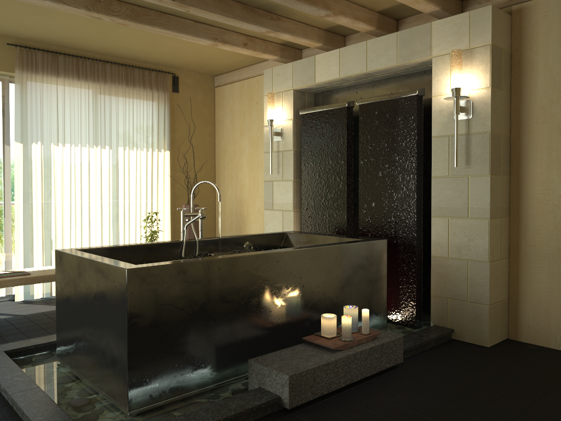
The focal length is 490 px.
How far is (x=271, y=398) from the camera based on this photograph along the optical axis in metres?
2.45

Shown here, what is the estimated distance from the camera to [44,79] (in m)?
5.03

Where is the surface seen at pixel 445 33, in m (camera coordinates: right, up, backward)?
(1.25, 1.28, -3.67)

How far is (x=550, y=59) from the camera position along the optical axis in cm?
343

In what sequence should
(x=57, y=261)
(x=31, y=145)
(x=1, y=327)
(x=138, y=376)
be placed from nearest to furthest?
(x=138, y=376), (x=57, y=261), (x=1, y=327), (x=31, y=145)

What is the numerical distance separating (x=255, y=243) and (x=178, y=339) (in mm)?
1665

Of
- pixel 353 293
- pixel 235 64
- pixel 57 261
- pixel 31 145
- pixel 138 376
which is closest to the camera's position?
pixel 138 376

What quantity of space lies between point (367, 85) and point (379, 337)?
8.20 ft

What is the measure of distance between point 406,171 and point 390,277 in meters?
0.89

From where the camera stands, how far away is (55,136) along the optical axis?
16.8 feet

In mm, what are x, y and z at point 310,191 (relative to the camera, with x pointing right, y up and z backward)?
(294, 119, -4783)

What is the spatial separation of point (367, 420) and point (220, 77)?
5.00 m

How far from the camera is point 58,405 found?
8.31 ft

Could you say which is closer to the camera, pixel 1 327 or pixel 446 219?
pixel 446 219

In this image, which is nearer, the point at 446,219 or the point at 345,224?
the point at 446,219

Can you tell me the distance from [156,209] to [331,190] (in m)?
2.42

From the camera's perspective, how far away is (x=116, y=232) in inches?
220

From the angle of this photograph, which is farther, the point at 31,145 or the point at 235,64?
the point at 235,64

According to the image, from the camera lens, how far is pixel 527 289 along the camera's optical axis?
141 inches

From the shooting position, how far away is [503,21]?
3543 mm

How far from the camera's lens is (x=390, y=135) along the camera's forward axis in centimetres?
407

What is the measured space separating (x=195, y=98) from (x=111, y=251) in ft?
11.3

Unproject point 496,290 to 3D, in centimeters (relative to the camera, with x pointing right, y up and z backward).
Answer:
(157, -64, -354)
